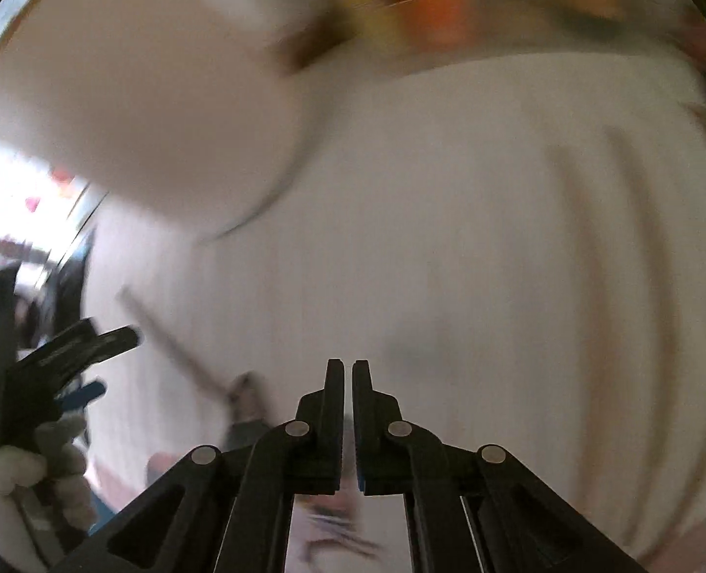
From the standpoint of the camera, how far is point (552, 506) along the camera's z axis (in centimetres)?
4.0

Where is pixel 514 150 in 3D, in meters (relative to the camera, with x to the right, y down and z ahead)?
(0.075, -0.064, 0.116)

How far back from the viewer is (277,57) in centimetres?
19.6

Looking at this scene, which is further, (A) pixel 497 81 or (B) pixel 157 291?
(B) pixel 157 291

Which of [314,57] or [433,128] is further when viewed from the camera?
[314,57]

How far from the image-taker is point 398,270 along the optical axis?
0.13 meters

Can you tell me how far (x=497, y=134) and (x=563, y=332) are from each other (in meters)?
0.10

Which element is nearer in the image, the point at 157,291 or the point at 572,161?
the point at 572,161

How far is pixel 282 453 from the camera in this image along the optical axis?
63 millimetres

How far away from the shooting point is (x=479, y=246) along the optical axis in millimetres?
118

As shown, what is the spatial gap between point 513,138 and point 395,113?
6.5 centimetres

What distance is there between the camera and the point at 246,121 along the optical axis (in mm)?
190

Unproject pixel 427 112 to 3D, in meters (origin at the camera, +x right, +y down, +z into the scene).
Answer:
(0.039, -0.092, 0.137)

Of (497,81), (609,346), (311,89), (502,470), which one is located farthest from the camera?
(311,89)

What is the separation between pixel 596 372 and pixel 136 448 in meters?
0.34

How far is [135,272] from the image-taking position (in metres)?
0.22

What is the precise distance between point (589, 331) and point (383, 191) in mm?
112

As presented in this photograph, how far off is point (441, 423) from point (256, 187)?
165 mm

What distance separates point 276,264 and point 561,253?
137 millimetres

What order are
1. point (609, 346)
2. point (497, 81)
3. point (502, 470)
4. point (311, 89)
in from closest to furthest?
1. point (502, 470)
2. point (609, 346)
3. point (497, 81)
4. point (311, 89)

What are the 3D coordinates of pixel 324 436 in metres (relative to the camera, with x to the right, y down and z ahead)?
(-0.008, 0.041, 0.076)

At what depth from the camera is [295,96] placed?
17.9 centimetres

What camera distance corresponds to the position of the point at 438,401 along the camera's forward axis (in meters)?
0.11
